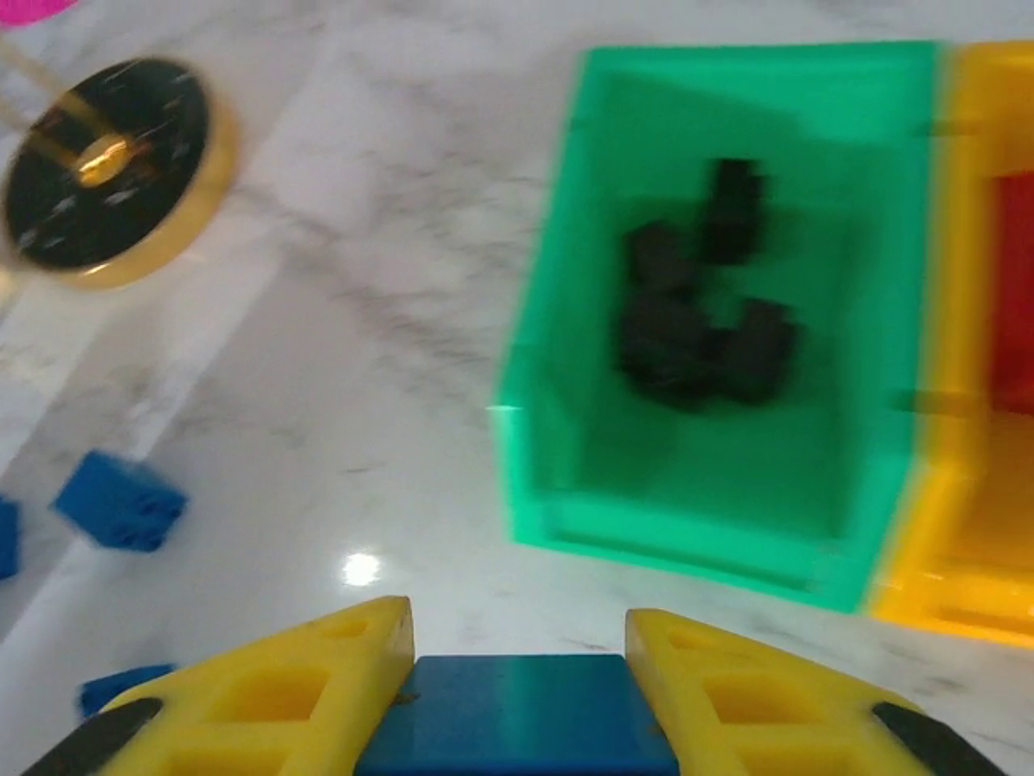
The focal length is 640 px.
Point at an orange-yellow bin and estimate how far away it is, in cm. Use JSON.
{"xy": [954, 324], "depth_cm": 17.2}
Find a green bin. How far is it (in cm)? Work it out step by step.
Position in the image: (679, 524)
Edge pixels: (693, 573), (728, 47)
Apparent span = sqrt((728 - 693)**2 + (573 - 47)**2) = 527 px
True span ~ 18.3 cm
Distance from the camera = focal length * true span / apparent span = 640 * 18.3 / 527 = 22.2 cm
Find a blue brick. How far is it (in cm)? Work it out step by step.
Position in the image: (517, 718)
Edge pixels: (386, 714), (651, 714)
Apparent span = 651 - 386 = 265 px
True span ~ 3.1 cm
Distance from the camera = focal length * true span / apparent span = 640 * 3.1 / 265 = 7.5 cm
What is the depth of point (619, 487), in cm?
25.8
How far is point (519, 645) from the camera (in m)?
0.252
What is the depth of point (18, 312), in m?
0.383
